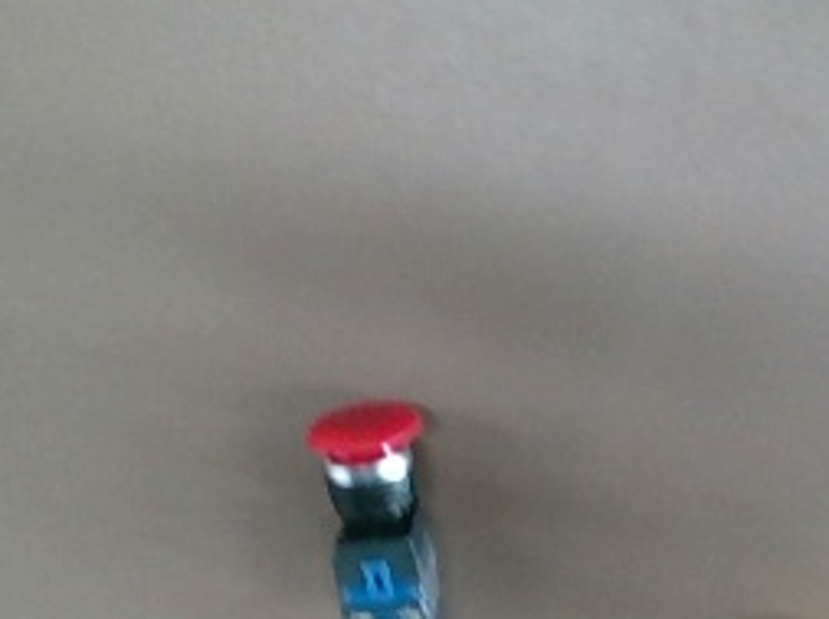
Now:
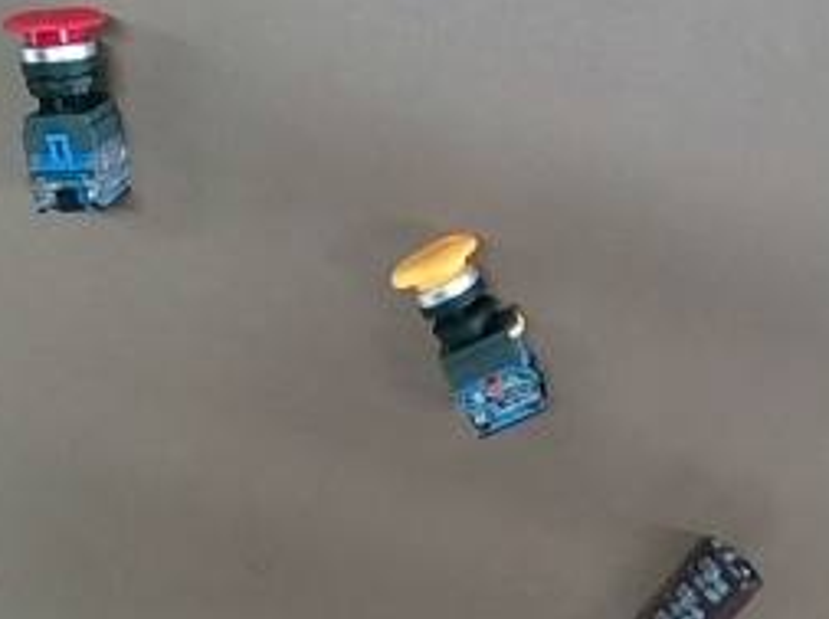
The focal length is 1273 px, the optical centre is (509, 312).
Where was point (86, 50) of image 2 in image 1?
[404, 464]
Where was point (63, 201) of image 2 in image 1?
out of view
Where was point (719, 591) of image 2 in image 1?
out of view
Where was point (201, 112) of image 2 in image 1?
[523, 506]
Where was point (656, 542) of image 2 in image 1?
out of view
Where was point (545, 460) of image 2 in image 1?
out of view
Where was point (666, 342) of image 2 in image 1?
out of view
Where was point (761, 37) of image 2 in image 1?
out of view
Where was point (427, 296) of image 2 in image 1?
out of view
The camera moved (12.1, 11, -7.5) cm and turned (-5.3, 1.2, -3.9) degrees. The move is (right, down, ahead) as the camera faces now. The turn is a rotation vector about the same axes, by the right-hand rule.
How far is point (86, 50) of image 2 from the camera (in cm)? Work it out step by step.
In image 1: (404, 464)
Lens distortion: small
With the camera's turn undone = (404, 464) rotated by (5.3, -1.2, 3.9) degrees = (372, 337)
Shift in y = 337 - 50 = 287 px
Pixels from centre = 337 - 312 = 25 px
Depth = (focal length * move down - pixels from centre * move ahead) / shift = (1273 * 11 - 25 * (-7.5)) / 287 = (14003 - (-187.5)) / 287 = 14190.5 / 287 = 49.4 cm
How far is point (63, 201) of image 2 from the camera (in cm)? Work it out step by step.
In image 1: out of view, so can't triangulate
Depth: about 50.9 cm
